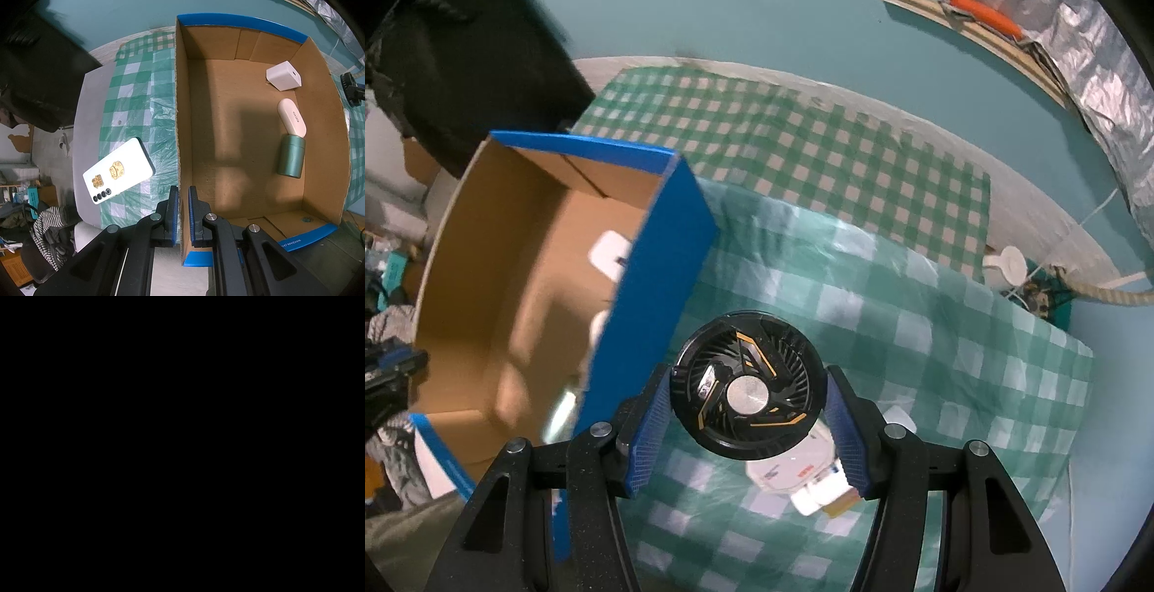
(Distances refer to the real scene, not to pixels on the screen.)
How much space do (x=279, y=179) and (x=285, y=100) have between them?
0.13 m

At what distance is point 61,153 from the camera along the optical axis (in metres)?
1.11

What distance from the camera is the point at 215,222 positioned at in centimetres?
7.4

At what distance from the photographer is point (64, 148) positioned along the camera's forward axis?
1103mm

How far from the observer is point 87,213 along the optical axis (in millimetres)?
246

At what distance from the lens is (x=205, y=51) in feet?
0.65

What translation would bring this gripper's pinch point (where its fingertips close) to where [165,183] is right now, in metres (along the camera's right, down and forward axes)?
(-0.025, 0.015, 0.093)

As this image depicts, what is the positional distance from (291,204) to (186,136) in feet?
0.75

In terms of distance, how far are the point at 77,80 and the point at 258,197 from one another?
105.3cm

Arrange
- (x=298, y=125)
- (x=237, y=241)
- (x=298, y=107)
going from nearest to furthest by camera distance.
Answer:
(x=237, y=241), (x=298, y=125), (x=298, y=107)

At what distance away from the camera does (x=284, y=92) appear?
0.20 metres

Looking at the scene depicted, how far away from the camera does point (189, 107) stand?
0.22 metres

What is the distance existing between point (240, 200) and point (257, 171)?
5.3cm

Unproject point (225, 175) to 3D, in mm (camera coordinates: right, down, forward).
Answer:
(68, 35, 208)

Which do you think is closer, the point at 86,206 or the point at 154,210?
the point at 154,210

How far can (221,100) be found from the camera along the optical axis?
21.4 cm

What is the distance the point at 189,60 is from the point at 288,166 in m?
0.25

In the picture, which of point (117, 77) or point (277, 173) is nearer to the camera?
point (277, 173)

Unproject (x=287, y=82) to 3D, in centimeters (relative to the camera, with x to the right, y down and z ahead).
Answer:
(17.5, -11.8, 16.0)

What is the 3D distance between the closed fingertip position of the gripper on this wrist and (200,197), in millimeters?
93

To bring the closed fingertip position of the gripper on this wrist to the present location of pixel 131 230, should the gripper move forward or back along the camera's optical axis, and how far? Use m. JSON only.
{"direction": "back", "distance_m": 0.058}

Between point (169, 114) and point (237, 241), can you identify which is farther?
point (169, 114)

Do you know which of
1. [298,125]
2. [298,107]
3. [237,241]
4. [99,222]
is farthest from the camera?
[99,222]

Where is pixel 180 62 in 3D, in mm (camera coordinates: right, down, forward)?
(-1, -110, 144)

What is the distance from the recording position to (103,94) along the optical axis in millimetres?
253

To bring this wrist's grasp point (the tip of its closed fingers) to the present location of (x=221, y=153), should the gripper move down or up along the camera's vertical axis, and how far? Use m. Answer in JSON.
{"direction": "up", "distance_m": 0.035}

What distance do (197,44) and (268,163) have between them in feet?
0.76
